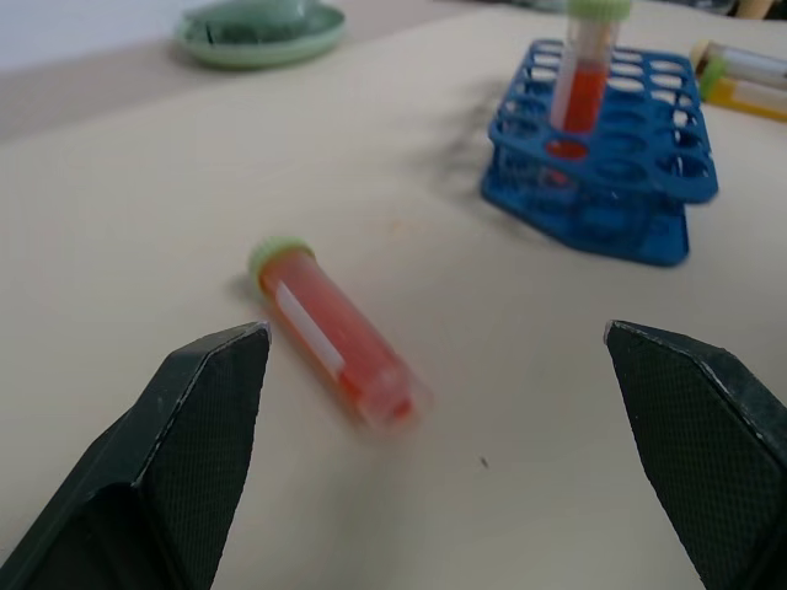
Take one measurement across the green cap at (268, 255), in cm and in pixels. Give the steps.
Real size ≈ 2.8 cm
Edge pixels: (248, 263), (304, 241)
Apparent size = √((304 - 248)² + (263 - 241)²) = 60 px
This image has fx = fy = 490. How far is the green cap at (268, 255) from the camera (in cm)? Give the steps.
Depth = focal length · real size / apparent size = 490 · 2.8 / 60 = 22.9 cm
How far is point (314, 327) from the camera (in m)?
0.20
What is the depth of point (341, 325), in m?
0.20
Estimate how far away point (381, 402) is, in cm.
18.0
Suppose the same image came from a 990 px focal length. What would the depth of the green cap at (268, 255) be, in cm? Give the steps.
Depth = focal length · real size / apparent size = 990 · 2.8 / 60 = 46.2 cm
